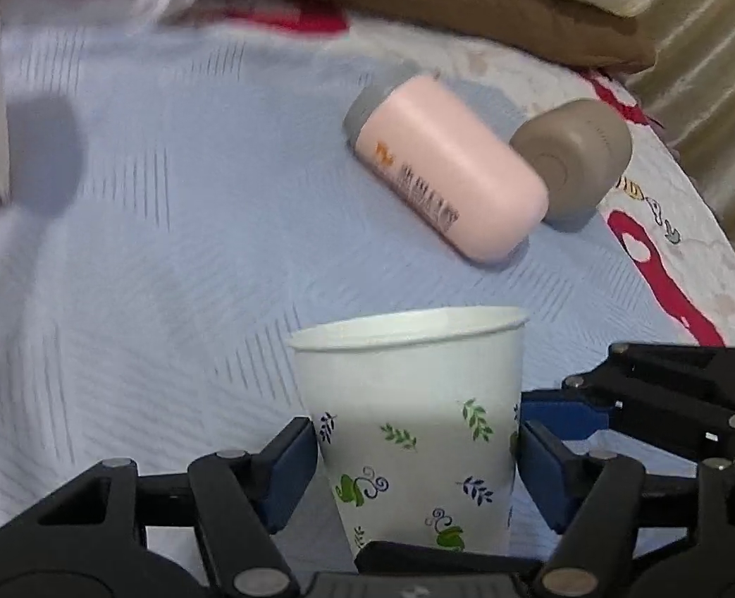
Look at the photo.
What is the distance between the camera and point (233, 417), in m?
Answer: 0.183 metres from the camera.
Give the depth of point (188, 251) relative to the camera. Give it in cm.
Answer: It's about 21.2 centimetres away.
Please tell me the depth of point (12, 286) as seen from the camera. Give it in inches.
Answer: Around 6.4 inches.
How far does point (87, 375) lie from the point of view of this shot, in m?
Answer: 0.165 metres or so.
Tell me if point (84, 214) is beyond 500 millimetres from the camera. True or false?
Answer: false
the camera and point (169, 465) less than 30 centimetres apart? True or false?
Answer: true
